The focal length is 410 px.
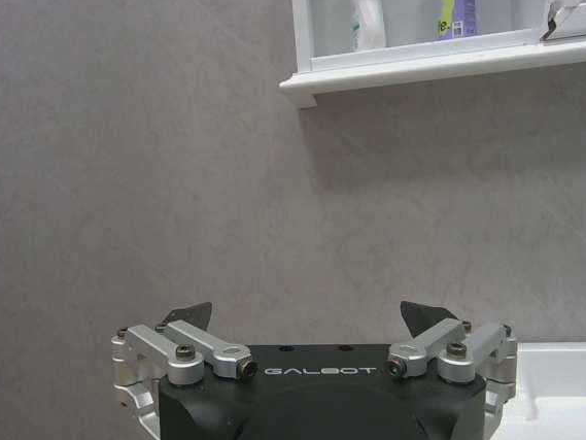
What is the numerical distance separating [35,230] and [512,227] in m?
0.771

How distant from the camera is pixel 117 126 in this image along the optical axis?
0.650 m

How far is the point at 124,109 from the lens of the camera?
646 mm

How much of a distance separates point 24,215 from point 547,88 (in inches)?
33.34

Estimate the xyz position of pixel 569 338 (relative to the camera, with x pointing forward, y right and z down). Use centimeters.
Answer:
(57.6, 39.2, 16.8)

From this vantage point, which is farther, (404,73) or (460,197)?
(460,197)

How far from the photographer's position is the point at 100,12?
634 mm

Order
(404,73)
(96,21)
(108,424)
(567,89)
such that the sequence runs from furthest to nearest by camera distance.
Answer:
(108,424) > (96,21) > (567,89) > (404,73)

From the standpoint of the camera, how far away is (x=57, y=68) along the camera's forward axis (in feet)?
2.155

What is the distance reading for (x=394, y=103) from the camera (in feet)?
1.893

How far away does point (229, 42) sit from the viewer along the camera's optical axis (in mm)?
607

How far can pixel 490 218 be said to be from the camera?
0.575 m

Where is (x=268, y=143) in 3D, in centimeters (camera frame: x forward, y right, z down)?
(61.4, -3.8, -11.6)

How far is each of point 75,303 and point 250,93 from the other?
473mm

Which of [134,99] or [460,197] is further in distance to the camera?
[134,99]

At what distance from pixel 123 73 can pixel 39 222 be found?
0.977ft

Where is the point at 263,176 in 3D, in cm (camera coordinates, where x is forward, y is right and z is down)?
(62.1, -4.6, -6.6)

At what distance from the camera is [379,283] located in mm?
611

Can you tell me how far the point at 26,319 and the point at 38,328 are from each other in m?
0.028

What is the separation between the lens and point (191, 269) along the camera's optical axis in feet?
2.157

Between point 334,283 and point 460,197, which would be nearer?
point 460,197

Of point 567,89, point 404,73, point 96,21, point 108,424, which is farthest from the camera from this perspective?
point 108,424

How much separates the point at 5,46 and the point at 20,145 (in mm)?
167
